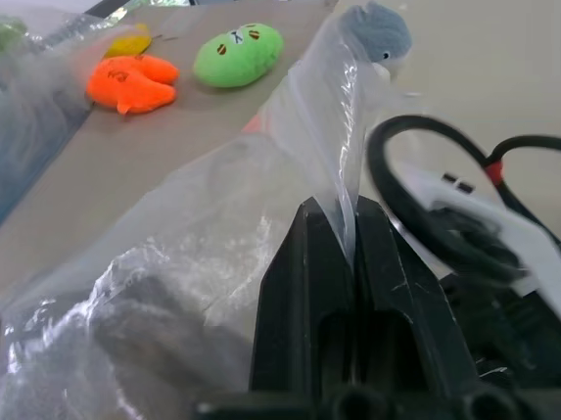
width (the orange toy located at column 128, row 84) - 8.8 centimetres.
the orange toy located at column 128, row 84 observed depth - 40.4 centimetres.
